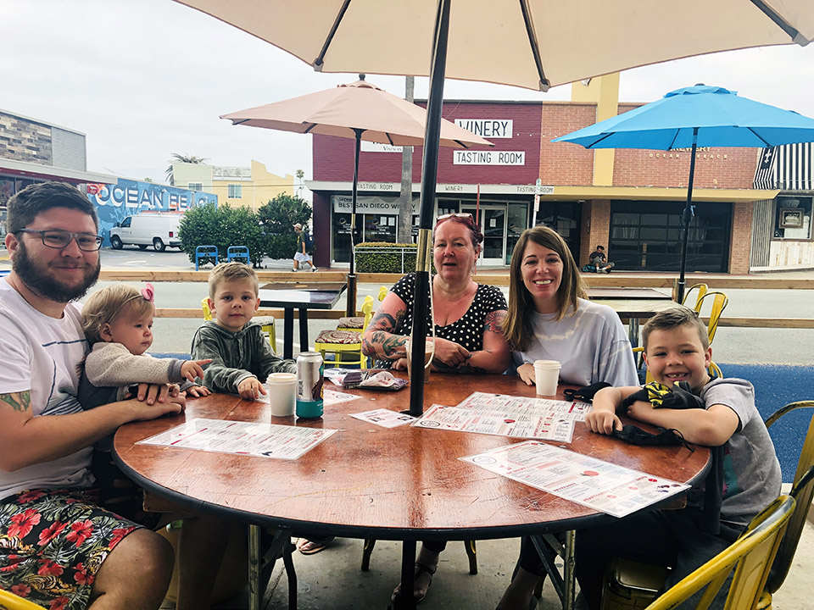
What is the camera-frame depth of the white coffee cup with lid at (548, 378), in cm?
222.1
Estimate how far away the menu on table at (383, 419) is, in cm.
186.8
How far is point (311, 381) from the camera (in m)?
1.82
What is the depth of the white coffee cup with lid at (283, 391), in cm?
184.1
